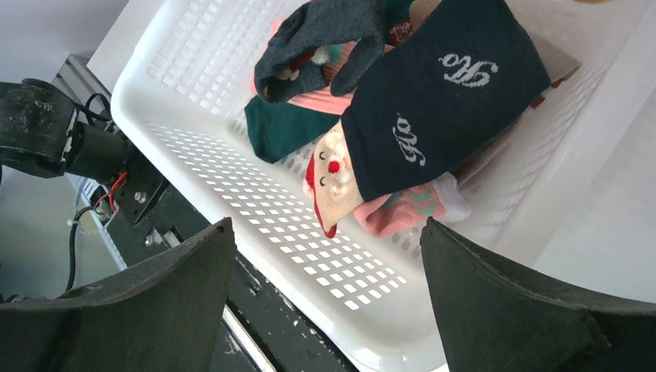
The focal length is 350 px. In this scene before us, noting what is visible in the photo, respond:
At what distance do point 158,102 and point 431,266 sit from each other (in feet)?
1.000

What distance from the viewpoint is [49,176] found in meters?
0.374

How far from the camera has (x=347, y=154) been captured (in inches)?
9.09

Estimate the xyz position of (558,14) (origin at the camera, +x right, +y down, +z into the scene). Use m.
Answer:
(0.152, -0.112, 0.222)

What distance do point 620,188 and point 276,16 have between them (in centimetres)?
34.1

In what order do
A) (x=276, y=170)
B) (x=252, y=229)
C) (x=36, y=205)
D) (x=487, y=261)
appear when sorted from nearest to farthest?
1. (x=487, y=261)
2. (x=252, y=229)
3. (x=276, y=170)
4. (x=36, y=205)

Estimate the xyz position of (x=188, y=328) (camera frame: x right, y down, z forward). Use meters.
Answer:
(-0.040, 0.040, 0.097)

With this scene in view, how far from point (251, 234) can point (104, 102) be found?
0.375 m

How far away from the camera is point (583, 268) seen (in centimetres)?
21.0

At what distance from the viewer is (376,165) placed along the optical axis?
0.201m

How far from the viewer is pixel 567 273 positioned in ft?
0.699

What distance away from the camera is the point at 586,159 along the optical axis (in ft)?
0.435

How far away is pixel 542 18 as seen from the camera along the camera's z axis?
229mm

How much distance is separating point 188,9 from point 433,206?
11.26 inches

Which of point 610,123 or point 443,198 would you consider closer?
point 610,123

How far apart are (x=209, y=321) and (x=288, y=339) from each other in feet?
0.613

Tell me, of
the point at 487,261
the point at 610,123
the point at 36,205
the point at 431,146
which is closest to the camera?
the point at 487,261

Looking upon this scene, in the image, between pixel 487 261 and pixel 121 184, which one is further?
pixel 121 184

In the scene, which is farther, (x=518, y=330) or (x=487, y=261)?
(x=487, y=261)

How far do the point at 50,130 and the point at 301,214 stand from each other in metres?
0.275

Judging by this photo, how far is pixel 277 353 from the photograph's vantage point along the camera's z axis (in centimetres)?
28.3

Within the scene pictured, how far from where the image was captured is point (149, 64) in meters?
0.318

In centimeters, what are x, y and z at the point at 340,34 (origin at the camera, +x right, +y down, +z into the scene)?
(0.7, -8.9, 20.0)
